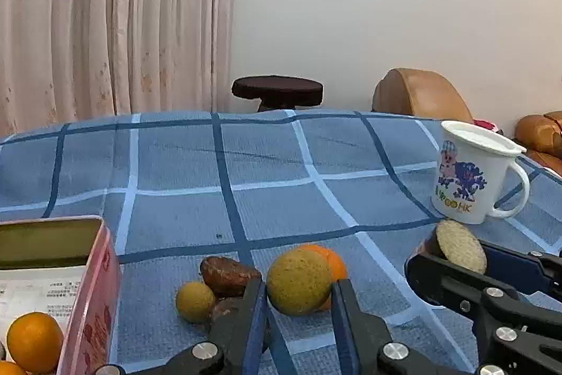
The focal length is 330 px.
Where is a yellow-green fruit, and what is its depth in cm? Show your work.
Position in the image: (299, 279)
Edge pixels: (268, 292), (330, 271)
Apparent span = √((330 − 268)² + (292 − 271)²) = 65 px
True span ≈ 2.4 cm
Depth = focal length × true span ÷ apparent span = 330 × 2.4 ÷ 65 = 12.2 cm
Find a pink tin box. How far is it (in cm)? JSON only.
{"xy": [44, 243], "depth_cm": 19.5}
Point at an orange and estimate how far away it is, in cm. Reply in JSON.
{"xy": [35, 338], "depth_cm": 12.2}
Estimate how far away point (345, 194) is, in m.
0.352
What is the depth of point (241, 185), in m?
0.350
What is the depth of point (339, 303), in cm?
10.2
